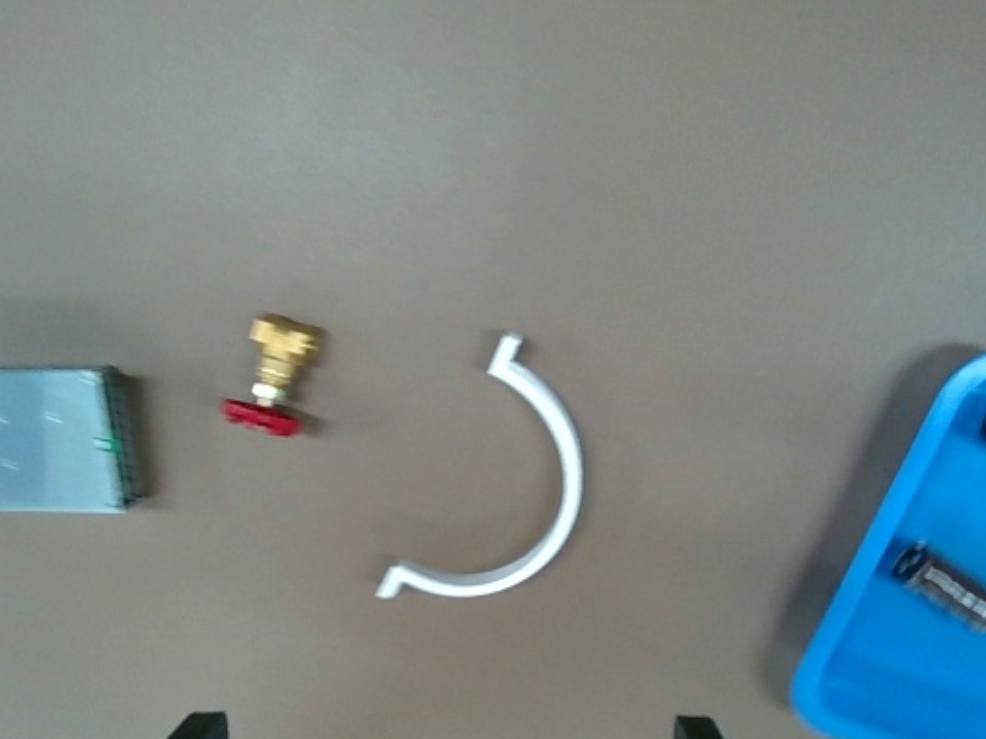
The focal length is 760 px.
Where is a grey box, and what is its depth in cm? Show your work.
Position in the image: (26, 438)
Opposite edges: (33, 367), (35, 511)
Apparent size = √((35 - 33)² + (511 - 367)²) = 144 px
Physical size ≈ 10.1 cm
Depth = focal length · physical size / apparent size = 760 · 10.1 / 144 = 53.3 cm
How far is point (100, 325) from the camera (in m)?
0.519
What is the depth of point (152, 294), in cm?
50.7
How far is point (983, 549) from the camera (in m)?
0.473
